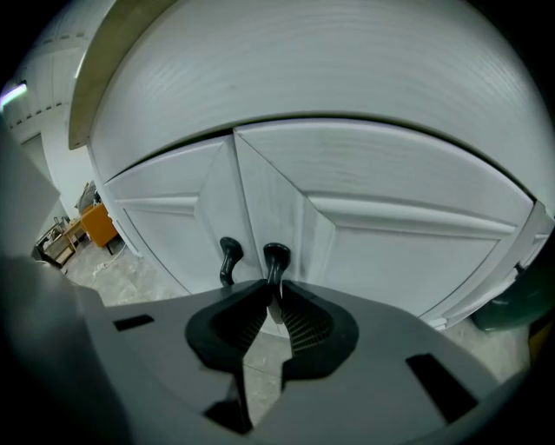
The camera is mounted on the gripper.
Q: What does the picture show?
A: It shows a wide-angle view of a gripper in front of the black handles of a white cabinet.
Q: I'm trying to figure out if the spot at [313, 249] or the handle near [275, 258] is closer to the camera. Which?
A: spot at [313, 249]
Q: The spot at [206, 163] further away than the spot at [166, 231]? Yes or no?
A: No
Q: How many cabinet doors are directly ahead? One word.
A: Two
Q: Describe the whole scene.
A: A gripper with dark ribbed fingers is in front of a white cabinet with two closed doors and black handles. To the left, a room with a pale floor and an orange piece of furniture is visible. A dark green object stands at the right edge.
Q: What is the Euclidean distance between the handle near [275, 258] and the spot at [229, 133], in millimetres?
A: 91
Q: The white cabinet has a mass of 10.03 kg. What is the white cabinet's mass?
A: 10.03 kg
